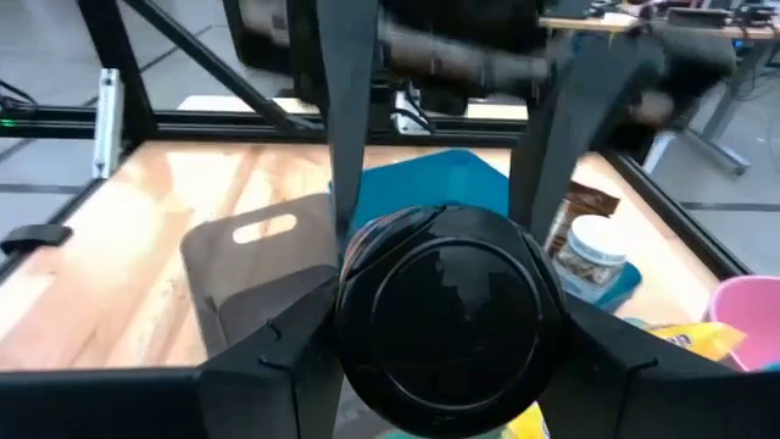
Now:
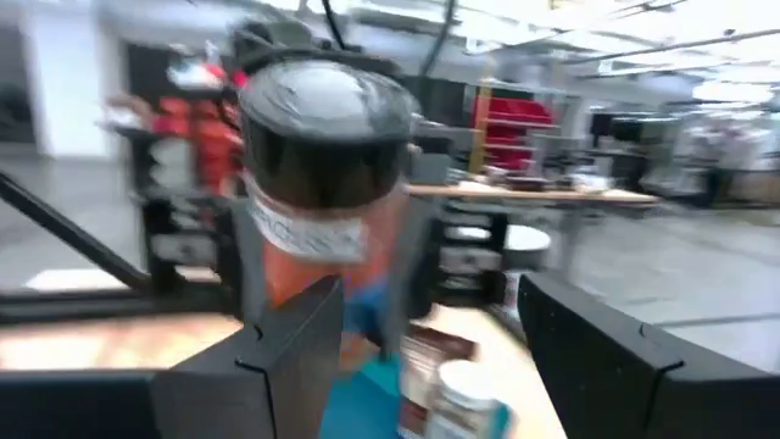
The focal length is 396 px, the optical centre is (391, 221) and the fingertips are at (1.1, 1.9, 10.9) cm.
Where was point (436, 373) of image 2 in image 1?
[566, 227]
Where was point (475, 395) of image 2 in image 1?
[607, 251]
